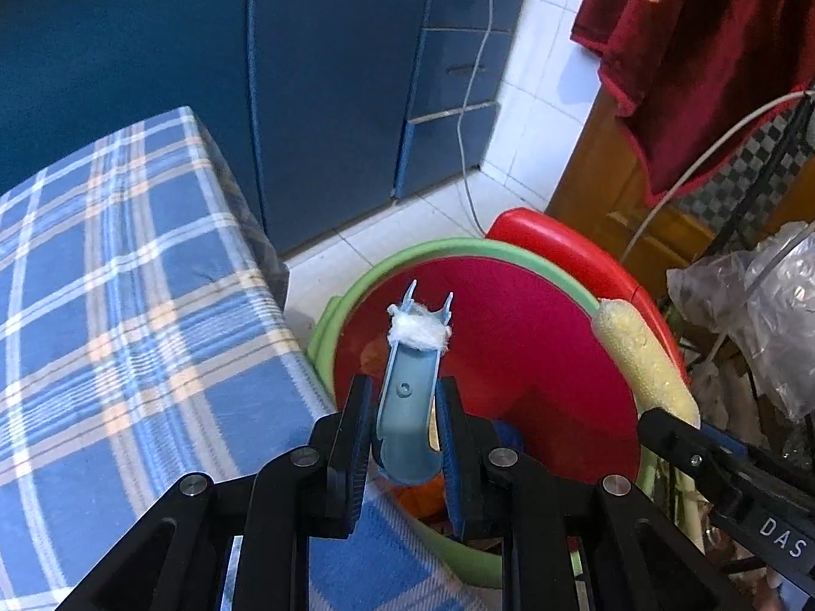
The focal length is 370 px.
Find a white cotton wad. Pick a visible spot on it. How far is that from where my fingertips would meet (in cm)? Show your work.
Where the fingertips would meet: pixel (407, 386), depth: about 13.1 cm
White cotton wad: pixel (417, 328), depth: about 13.0 cm
Forward = object depth - fingertip depth = 13.0 - 13.1 = -0.1 cm
Right of the fingertips: about 0.4 cm
Down from the fingertips: about -2.1 cm
Total distance = sqrt(forward^2 + right^2 + down^2) = sqrt((-0.1)^2 + 0.4^2 + (-2.1)^2) = 2.1 cm
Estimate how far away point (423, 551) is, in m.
0.10
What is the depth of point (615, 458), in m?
0.24
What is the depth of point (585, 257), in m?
0.32
